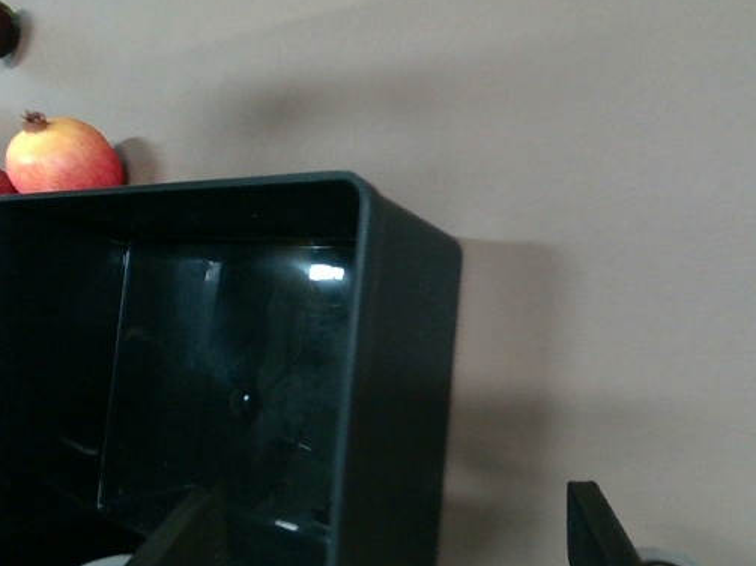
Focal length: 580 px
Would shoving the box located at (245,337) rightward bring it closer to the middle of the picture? yes
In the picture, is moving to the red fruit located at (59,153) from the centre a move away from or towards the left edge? towards
